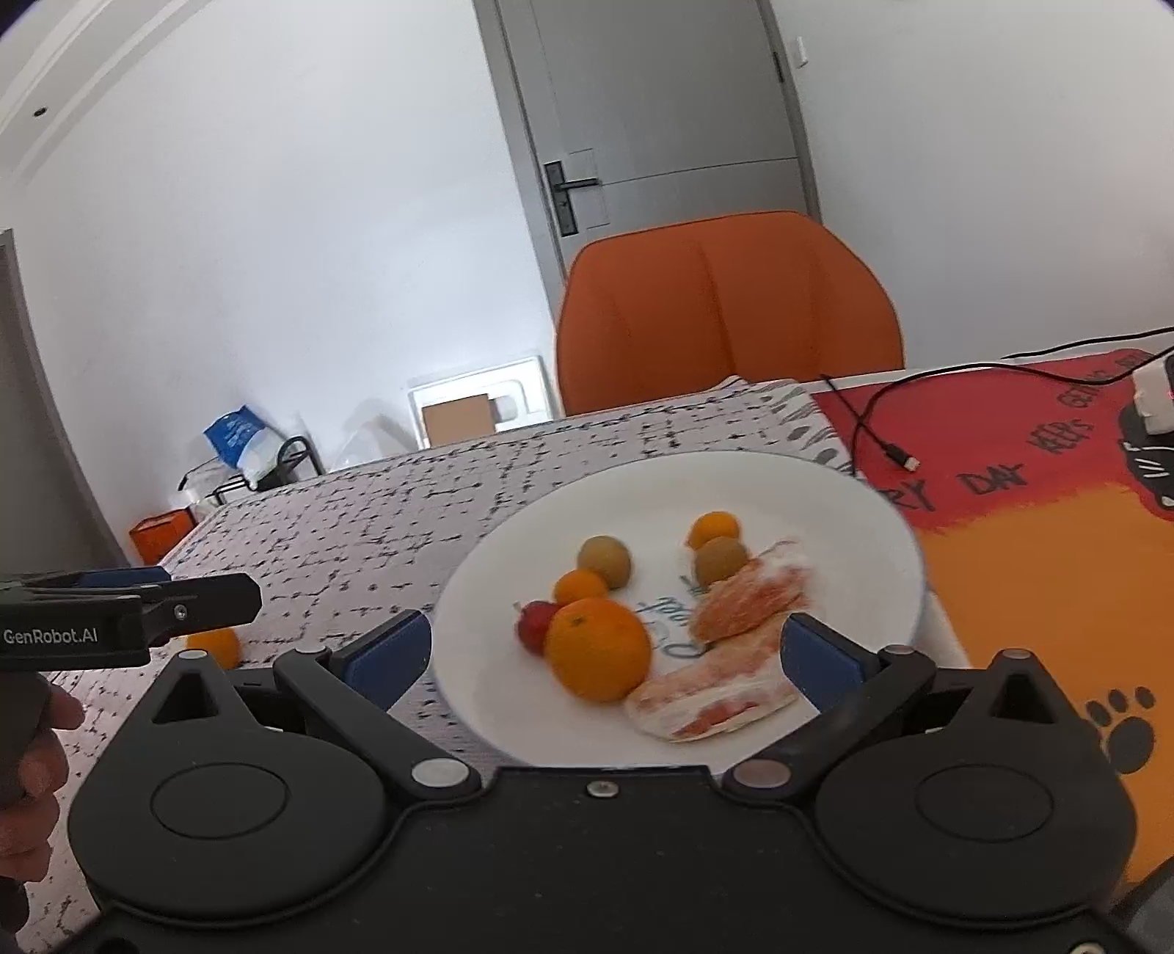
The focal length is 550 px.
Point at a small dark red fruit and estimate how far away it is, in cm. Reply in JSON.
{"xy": [532, 634], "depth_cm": 22.3}
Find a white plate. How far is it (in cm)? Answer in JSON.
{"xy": [862, 548], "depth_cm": 21.3}
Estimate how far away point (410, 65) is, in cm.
123.6
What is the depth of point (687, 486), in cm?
29.2
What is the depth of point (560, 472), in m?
0.40
